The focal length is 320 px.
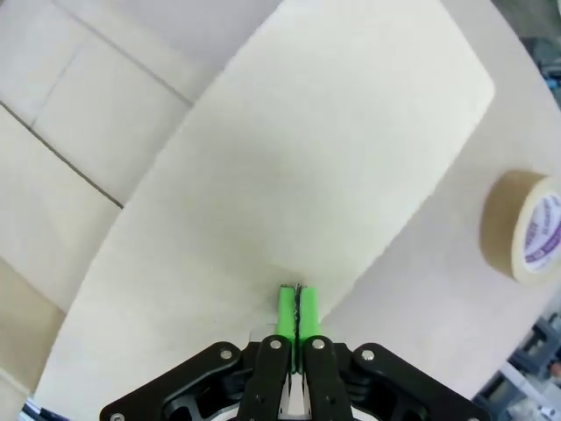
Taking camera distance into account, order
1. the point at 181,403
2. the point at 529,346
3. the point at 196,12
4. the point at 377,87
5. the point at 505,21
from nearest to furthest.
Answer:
the point at 181,403 < the point at 377,87 < the point at 196,12 < the point at 505,21 < the point at 529,346

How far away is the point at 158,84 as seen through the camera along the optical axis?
0.204 meters

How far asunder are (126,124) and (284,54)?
142mm

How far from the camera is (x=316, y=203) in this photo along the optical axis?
146mm

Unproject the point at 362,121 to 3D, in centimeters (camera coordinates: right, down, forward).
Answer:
(3.7, -4.4, 14.0)

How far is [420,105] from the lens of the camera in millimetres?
143

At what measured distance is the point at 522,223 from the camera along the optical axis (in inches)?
8.91

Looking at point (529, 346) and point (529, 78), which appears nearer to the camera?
point (529, 78)

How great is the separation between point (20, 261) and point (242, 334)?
22.4 cm

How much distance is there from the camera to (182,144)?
0.128 m

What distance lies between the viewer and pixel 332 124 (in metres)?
0.137

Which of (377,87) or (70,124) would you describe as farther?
(70,124)

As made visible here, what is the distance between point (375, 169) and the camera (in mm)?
148

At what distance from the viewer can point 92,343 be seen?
5.70 inches

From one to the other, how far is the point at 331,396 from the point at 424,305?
0.248 meters

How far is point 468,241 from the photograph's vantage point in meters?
0.276

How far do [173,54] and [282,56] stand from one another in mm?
120

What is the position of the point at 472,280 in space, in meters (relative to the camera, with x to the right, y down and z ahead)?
(0.200, 0.066, 0.289)

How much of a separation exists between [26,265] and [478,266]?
0.439 m

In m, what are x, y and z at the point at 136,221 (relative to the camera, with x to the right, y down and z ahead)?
(-0.065, 0.002, 0.133)

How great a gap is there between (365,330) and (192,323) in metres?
0.191

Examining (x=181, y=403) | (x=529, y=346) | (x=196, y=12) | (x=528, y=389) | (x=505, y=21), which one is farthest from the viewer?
(x=529, y=346)

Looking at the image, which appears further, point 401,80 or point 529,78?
point 529,78
